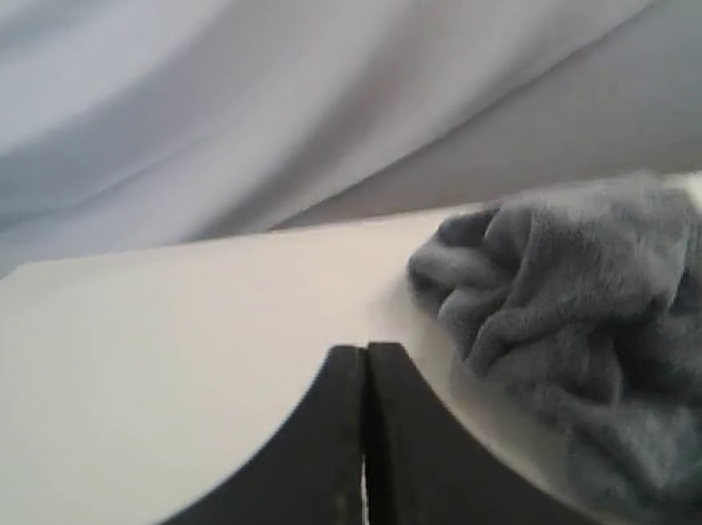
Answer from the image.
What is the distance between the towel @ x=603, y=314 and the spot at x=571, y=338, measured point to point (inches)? 0.9 inches.
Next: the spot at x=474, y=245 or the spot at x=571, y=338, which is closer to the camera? The spot at x=571, y=338.
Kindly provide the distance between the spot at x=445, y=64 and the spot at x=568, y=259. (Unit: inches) 28.2 inches.
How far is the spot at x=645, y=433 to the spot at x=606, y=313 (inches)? 2.5 inches.
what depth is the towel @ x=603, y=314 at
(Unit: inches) 14.2 inches.
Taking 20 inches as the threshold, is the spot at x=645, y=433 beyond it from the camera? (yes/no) No.
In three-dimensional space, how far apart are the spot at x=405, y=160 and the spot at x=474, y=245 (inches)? 23.1 inches.
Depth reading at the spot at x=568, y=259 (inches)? 14.7 inches.
